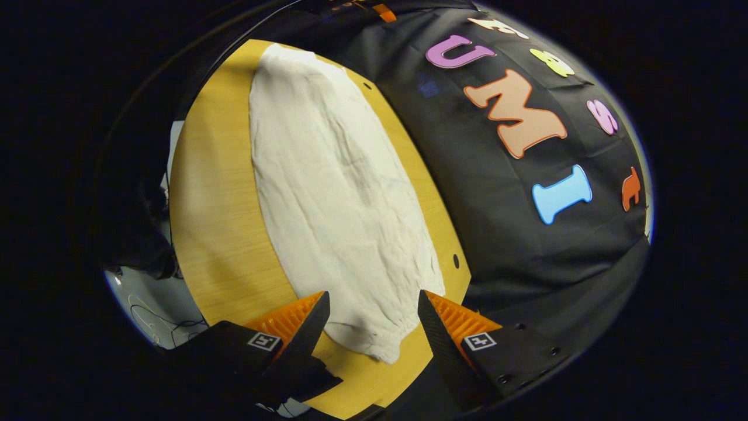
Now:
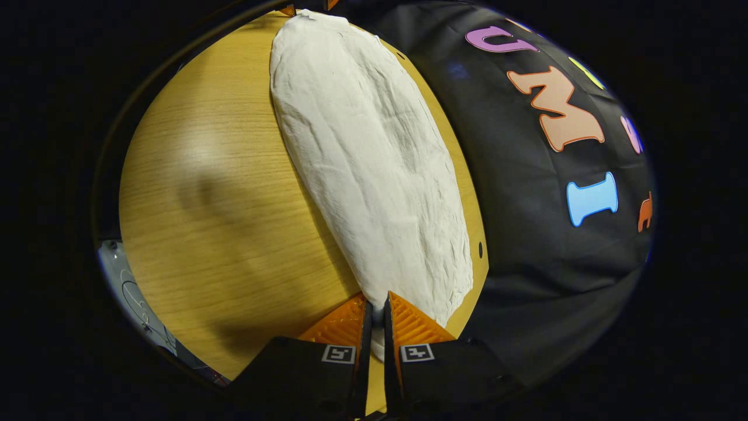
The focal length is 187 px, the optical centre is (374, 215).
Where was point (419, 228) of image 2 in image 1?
[378, 248]
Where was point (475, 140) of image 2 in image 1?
[440, 161]
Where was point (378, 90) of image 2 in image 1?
[338, 143]
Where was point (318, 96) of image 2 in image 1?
[292, 161]
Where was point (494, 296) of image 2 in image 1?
[482, 300]
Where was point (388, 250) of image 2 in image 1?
[351, 263]
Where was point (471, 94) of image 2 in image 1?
[432, 118]
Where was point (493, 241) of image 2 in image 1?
[470, 252]
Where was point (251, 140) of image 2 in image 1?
[255, 200]
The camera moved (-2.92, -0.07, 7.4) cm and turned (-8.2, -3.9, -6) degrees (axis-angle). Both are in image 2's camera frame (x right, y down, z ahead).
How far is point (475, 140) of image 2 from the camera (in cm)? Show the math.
In image 1: (440, 161)
Lens distortion: too large to triangulate
Depth ≈ 55.1 cm
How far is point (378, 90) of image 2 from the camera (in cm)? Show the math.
In image 1: (338, 143)
Lens distortion: too large to triangulate
Depth ≈ 18.0 cm
